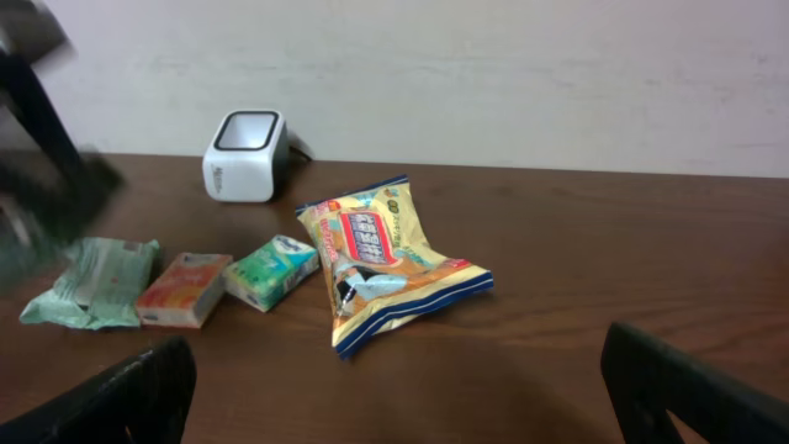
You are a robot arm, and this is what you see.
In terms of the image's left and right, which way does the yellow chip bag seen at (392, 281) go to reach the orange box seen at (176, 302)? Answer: left
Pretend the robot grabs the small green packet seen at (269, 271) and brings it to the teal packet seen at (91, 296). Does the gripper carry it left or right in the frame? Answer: left
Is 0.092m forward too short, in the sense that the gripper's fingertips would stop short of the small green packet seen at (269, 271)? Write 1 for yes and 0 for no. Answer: 1
